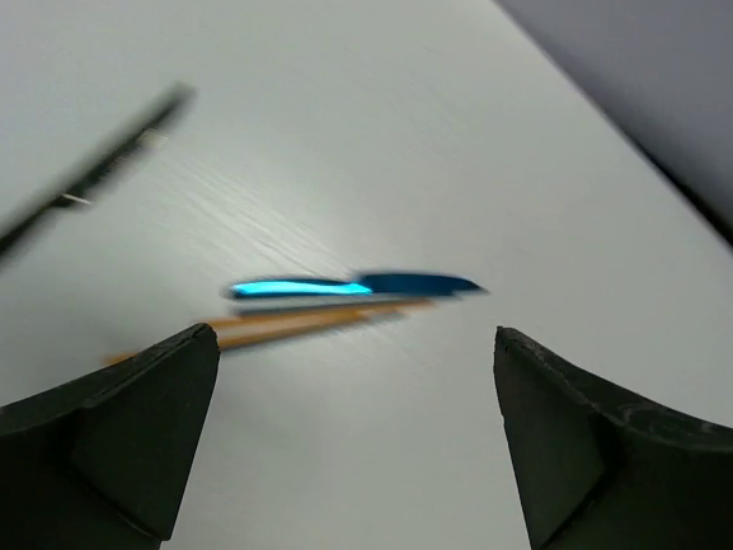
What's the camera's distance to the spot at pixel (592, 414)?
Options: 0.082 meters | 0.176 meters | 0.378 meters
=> 0.082 meters
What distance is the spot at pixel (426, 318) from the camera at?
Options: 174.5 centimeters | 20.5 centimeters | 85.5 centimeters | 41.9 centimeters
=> 41.9 centimeters
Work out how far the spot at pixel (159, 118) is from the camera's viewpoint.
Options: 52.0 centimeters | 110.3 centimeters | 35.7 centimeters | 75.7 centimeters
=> 35.7 centimeters
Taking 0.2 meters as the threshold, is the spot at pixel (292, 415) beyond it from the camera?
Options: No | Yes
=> Yes
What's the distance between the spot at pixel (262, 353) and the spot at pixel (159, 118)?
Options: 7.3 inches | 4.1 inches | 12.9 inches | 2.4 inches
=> 7.3 inches
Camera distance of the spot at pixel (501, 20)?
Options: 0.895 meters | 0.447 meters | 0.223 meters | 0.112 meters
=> 0.447 meters
